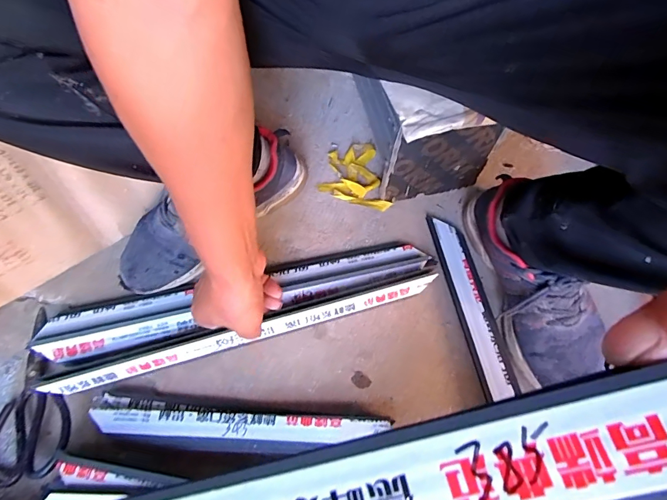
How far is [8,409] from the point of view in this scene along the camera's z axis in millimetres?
493

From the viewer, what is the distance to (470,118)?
16.52 inches

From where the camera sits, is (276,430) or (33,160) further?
(33,160)

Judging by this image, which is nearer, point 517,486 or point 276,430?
point 517,486

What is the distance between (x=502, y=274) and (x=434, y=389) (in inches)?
6.36

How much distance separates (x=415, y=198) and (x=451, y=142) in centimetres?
11.5

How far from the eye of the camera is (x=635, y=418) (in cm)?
11.8

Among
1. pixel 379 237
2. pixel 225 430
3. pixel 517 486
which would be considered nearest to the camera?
pixel 517 486

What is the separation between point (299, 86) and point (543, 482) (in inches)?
26.39

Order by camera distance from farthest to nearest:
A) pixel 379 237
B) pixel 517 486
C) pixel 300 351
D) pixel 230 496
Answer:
pixel 379 237
pixel 300 351
pixel 230 496
pixel 517 486

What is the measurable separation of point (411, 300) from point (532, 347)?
0.151 m

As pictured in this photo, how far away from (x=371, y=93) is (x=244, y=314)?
310mm

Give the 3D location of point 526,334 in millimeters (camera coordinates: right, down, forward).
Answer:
(225, 99, 485)

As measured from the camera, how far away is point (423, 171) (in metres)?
0.544

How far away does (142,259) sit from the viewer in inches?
20.56

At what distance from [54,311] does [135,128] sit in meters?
0.377

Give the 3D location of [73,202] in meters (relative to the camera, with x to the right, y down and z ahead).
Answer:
(-0.351, -0.064, 0.560)

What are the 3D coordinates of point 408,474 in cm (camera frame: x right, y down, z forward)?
(2.4, 7.1, 13.1)

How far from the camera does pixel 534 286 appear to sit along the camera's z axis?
1.518 feet

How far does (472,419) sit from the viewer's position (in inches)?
5.23

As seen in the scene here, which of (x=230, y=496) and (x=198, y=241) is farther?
(x=198, y=241)

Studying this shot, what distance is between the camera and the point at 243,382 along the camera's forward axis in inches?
19.84

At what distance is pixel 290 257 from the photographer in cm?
56.8
